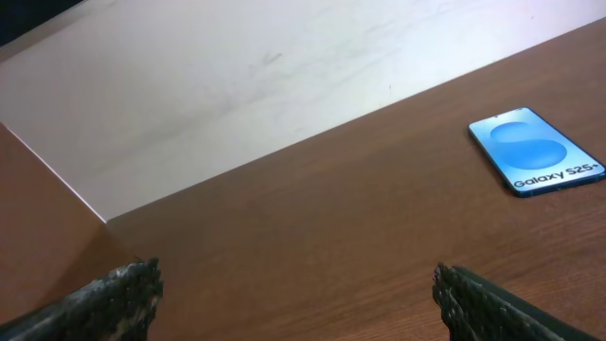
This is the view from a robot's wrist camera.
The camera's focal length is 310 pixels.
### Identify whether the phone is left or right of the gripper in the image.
The answer is right.

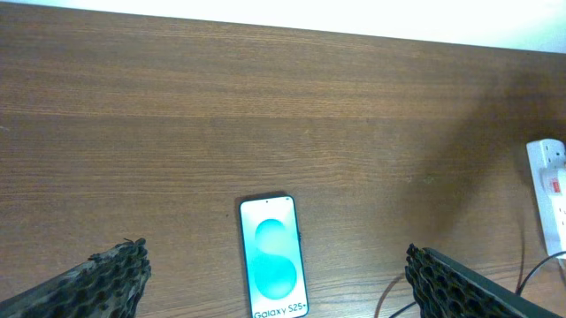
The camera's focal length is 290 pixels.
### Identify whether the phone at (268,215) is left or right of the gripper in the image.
The answer is left.

